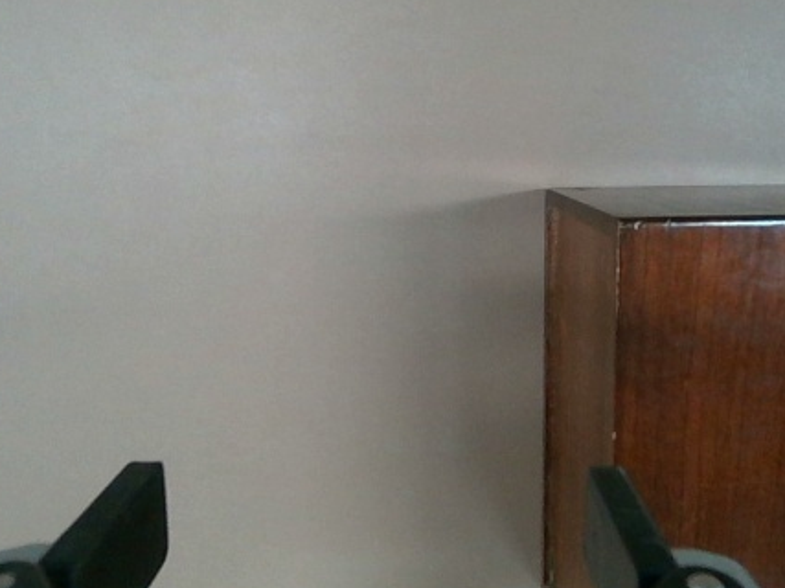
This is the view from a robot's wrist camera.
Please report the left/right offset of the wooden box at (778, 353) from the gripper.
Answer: Right 19.5cm
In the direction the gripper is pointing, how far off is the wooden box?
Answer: Approximately 20.1cm
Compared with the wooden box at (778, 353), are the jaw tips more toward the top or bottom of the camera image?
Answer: Bottom
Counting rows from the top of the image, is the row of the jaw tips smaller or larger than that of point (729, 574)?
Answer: Smaller
